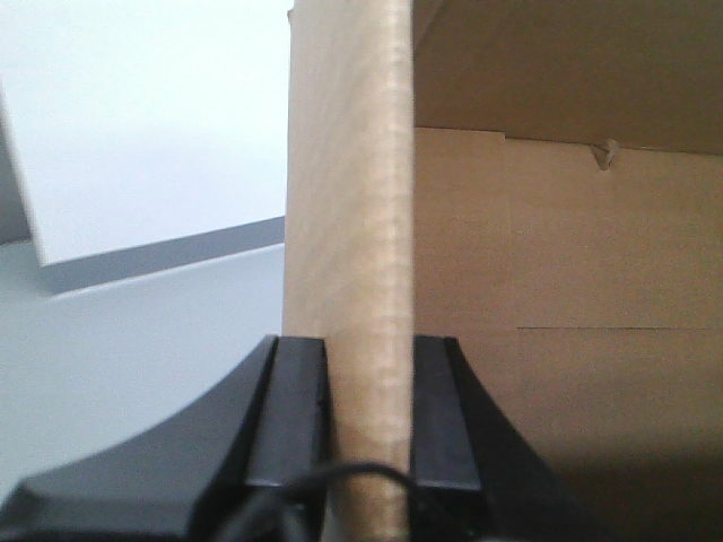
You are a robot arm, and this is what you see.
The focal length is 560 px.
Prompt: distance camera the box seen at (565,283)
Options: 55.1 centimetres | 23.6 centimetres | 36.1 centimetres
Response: 36.1 centimetres

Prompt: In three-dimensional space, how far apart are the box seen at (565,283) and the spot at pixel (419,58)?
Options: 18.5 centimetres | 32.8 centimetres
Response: 18.5 centimetres

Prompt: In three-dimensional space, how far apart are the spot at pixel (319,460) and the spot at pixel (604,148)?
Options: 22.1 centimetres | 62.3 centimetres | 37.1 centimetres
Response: 37.1 centimetres

